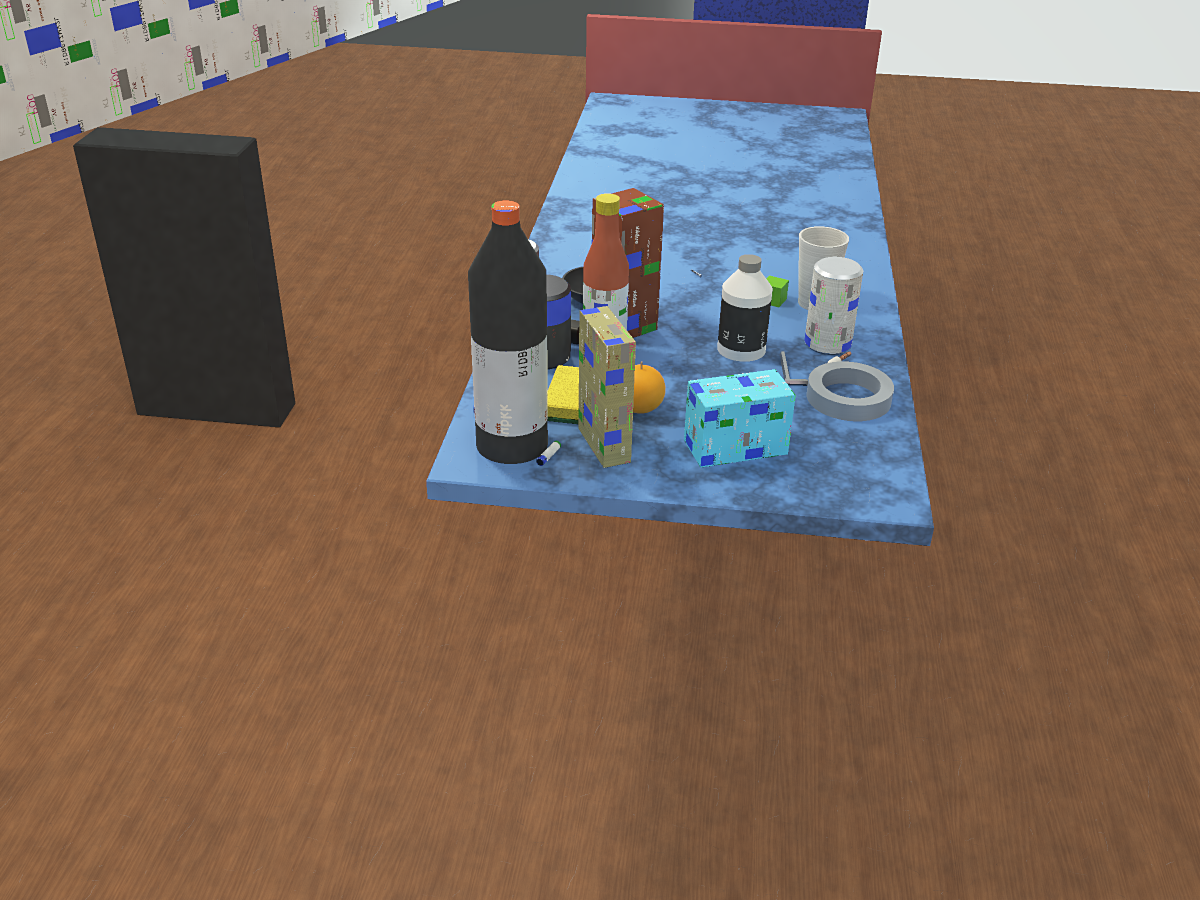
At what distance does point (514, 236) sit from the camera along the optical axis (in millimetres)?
1303

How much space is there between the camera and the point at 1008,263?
3.960m

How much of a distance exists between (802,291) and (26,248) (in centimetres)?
308.2

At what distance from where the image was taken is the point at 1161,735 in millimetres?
2272

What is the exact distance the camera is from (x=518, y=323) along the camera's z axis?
133.3cm

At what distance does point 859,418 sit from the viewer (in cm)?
152.8

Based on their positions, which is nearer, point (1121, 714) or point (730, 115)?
point (1121, 714)

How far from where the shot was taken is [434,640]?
8.027 feet

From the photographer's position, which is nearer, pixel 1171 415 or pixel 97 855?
pixel 97 855

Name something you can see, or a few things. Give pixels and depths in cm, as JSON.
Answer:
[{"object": "battery", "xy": [548, 453], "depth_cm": 144.2}, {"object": "bottle", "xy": [745, 312], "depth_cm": 160.7}]

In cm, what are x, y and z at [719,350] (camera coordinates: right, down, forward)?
(16.6, -13.8, 166.7)

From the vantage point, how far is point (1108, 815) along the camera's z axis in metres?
2.115

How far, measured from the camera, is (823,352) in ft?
5.463

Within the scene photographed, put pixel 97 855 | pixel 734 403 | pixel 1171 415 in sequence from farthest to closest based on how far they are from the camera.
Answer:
1. pixel 1171 415
2. pixel 97 855
3. pixel 734 403

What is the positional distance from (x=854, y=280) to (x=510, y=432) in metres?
0.528

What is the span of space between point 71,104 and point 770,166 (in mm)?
3539

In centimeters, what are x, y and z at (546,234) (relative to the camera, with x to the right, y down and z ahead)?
(-8.8, -35.6, 198.1)

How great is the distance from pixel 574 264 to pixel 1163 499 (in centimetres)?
177.0
